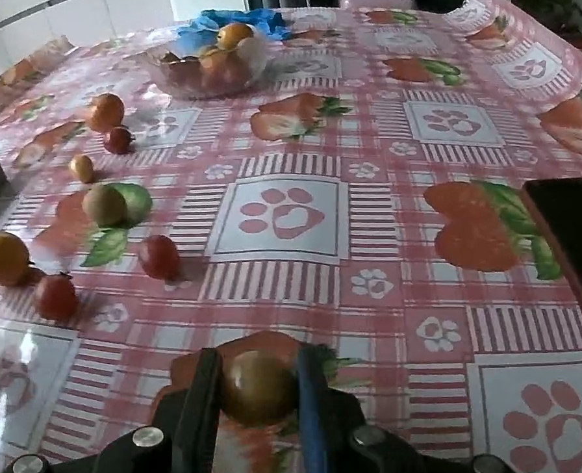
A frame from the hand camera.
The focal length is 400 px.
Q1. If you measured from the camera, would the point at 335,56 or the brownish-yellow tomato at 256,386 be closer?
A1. Going with the brownish-yellow tomato at 256,386.

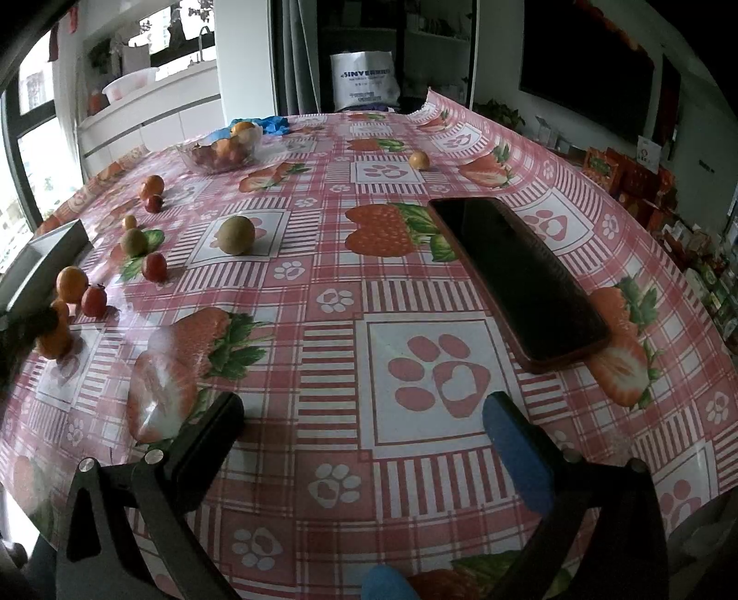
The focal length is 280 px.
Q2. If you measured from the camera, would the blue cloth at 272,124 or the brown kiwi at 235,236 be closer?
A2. Going with the brown kiwi.

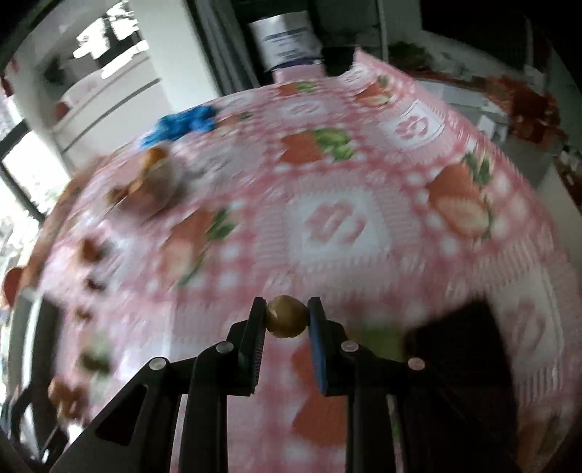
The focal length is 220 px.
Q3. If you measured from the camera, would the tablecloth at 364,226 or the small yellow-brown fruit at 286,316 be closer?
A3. Going with the small yellow-brown fruit.

